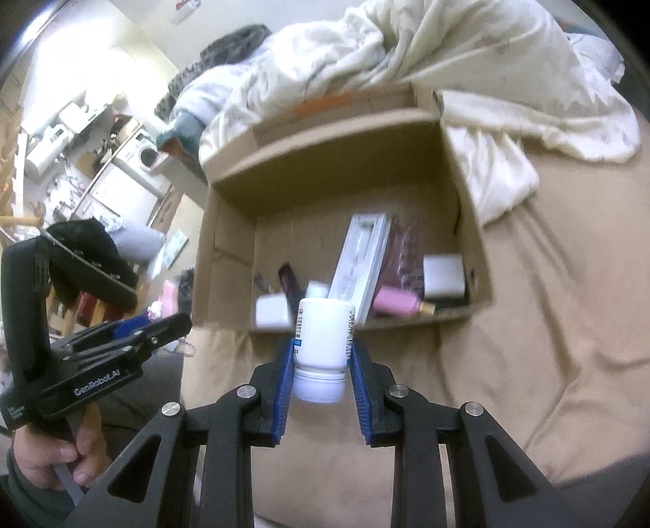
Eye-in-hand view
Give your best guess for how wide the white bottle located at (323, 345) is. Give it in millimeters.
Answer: 25 millimeters
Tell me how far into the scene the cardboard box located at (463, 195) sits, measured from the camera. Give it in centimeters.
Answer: 17.7 centimeters
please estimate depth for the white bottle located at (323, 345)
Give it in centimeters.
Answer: 10.4 centimeters
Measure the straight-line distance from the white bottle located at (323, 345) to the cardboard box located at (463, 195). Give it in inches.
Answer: 6.7 inches
